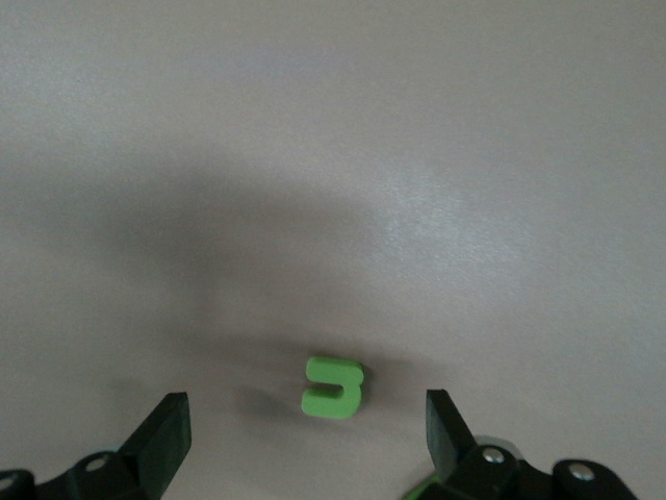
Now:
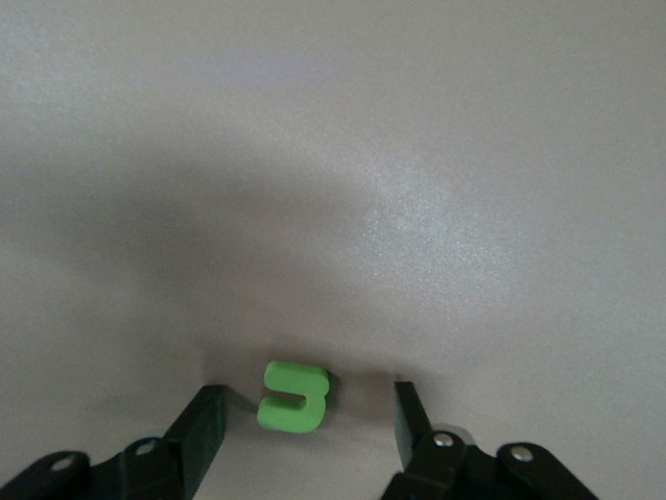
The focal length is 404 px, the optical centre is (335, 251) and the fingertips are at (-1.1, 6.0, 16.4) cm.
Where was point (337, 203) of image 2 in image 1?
[360, 215]
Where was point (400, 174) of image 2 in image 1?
[415, 187]
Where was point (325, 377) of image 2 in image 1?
[359, 369]
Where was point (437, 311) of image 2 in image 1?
[455, 306]
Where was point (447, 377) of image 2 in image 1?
[468, 365]
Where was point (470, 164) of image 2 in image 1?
[477, 174]
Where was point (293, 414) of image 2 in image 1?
[333, 402]
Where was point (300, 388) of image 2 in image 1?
[337, 379]
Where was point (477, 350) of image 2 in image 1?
[493, 339]
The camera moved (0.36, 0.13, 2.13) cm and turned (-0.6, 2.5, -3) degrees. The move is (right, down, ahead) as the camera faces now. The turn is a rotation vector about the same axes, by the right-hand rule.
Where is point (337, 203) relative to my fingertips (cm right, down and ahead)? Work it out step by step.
Same point in image 1: (360, 215)
Lens distortion: small, but the parallax is too slight for a reliable depth
Depth by eye ≈ 14.7 cm
Right of the camera = (x − centre x) × depth ÷ focal length = (337 − 335) × 14.7 ÷ 404 = 0.1 cm
Down from the camera = (y − centre y) × depth ÷ focal length = (203 − 251) × 14.7 ÷ 404 = -1.7 cm
Offset = (right, down, depth) − fingertips = (0.1, -1.7, 14.7) − (-1.1, 6.0, 16.4) = (1.2, -7.7, -1.7) cm
Between the fingers? no
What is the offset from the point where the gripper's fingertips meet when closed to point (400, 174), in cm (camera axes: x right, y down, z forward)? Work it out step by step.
Same point in image 1: (415, 187)
Lens distortion: small
Without the rotation = (415, 187) rotated by (0.6, -2.5, 3) degrees = (400, 187)
Shift in y = 187 − 174 = 13 px
Pixels from centre = 187 − 251 = -64 px
Depth = (focal length × move down − pixels from centre × move ahead) ÷ shift = (404 × 0.13 − (-64) × 2.13) ÷ 13 = (52.52 − (-136.32)) ÷ 13 = 188.84 ÷ 13 = 14.5 cm
Right of the camera = (x − centre x) × depth ÷ focal length = (400 − 335) × 14.5 ÷ 404 = 2.3 cm
Down from the camera = (y − centre y) × depth ÷ focal length = (174 − 251) × 14.5 ÷ 404 = -2.8 cm
Offset = (right, down, depth) − fingertips = (2.3, -2.8, 14.5) − (-1.1, 6.0, 16.4) = (3.4, -8.8, -1.9) cm
Between the fingers? no
